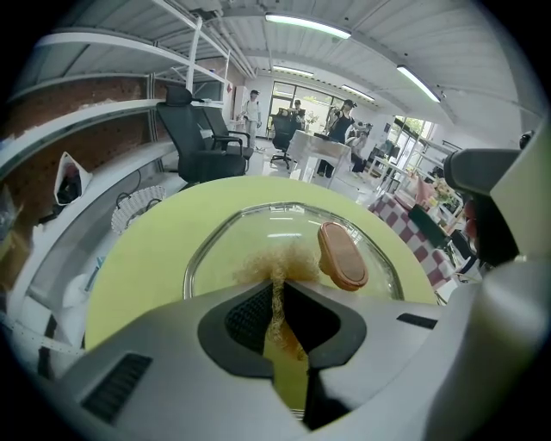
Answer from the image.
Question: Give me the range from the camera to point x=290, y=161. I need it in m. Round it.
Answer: 2.57 m

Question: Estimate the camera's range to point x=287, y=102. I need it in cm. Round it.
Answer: 452 cm

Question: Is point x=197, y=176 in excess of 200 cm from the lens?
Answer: no

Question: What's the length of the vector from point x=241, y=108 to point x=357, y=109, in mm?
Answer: 4510 mm

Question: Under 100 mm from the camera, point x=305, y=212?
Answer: no

